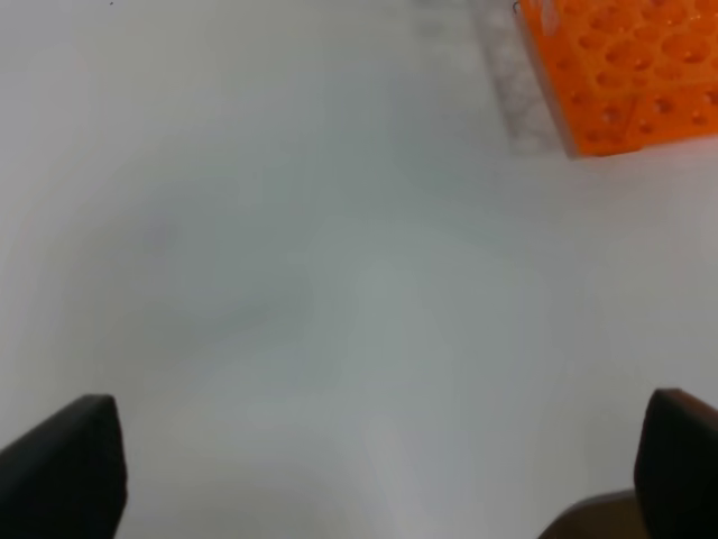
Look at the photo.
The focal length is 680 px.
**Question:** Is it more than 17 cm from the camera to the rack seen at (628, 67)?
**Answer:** Yes.

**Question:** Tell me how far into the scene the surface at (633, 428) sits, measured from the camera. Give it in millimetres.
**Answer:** 105 mm.

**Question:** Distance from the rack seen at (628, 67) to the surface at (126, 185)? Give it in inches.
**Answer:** 11.6 in.

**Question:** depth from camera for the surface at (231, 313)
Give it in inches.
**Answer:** 14.2 in.

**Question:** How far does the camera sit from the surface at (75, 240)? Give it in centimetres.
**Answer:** 39.0 cm.

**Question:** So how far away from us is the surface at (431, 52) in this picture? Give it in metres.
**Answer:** 0.472 m.

